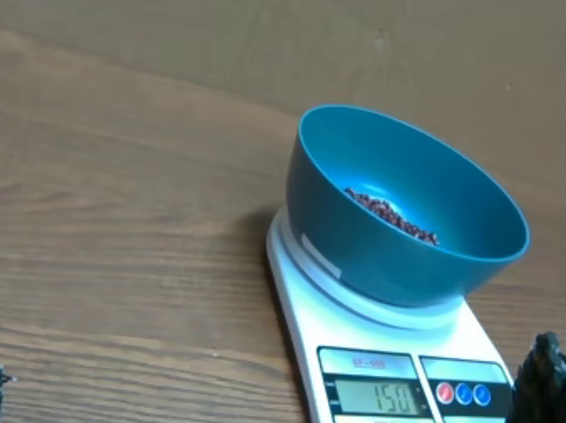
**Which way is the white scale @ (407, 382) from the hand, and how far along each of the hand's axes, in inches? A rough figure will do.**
right by 3 inches, then down by 7 inches, then forward by 7 inches

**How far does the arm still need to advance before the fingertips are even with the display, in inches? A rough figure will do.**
6 inches

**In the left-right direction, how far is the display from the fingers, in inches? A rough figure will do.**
right by 2 inches

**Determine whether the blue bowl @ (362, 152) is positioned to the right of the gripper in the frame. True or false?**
true

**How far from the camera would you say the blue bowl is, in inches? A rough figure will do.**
17 inches

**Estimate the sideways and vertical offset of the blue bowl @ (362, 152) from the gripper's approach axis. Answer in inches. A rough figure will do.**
right by 3 inches, then down by 4 inches

